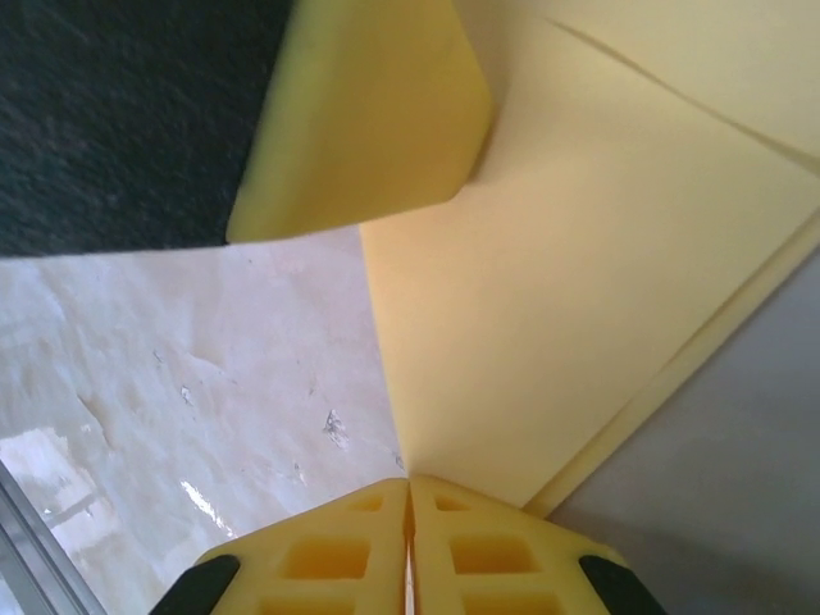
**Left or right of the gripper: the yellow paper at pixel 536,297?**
Right, as far as I can tell.

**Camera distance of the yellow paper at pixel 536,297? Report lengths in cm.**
Depth: 7.6 cm.

